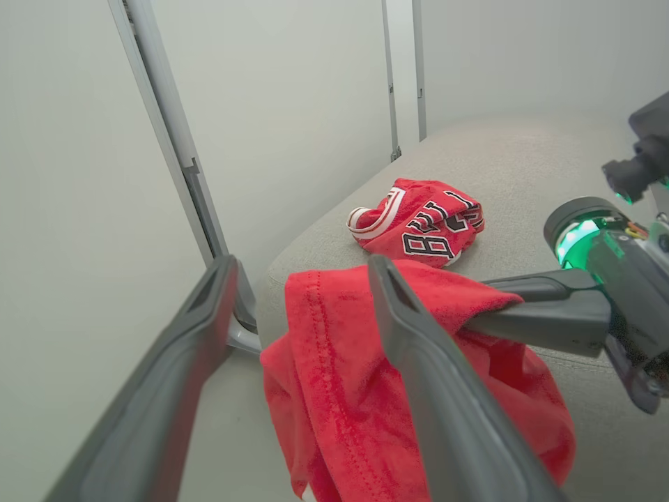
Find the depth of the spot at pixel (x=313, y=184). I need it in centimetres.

106.7 centimetres

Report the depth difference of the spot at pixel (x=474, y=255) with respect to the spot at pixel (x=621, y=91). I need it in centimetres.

-52.8 centimetres

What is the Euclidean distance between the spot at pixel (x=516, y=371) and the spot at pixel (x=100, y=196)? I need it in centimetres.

62.3 centimetres

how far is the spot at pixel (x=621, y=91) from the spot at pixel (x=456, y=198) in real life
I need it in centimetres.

97.5 centimetres

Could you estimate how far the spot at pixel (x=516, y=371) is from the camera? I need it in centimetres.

17.7 centimetres

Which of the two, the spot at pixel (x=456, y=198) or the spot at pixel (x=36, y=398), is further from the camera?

the spot at pixel (x=36, y=398)

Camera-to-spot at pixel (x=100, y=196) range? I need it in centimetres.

53.9 centimetres

